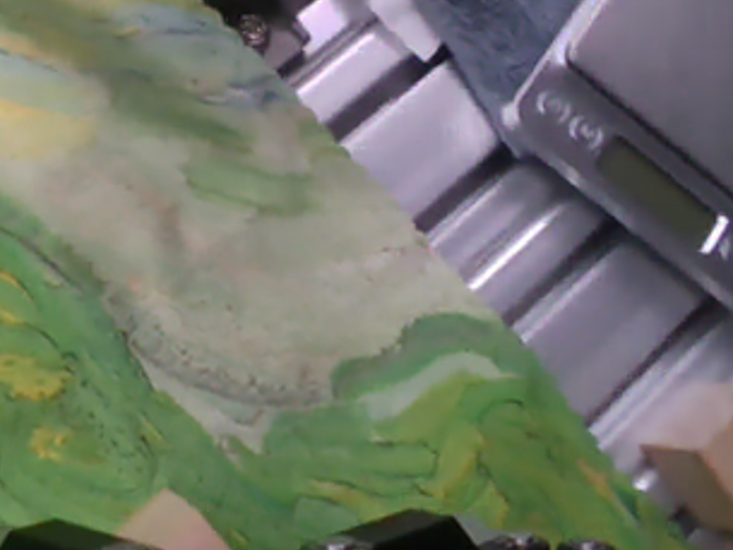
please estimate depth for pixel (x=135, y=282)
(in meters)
0.300
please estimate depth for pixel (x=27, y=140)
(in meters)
0.291
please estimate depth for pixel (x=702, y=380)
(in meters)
0.357
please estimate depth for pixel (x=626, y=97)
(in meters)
0.332
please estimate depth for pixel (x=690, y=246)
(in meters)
0.343
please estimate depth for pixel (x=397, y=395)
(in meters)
0.322
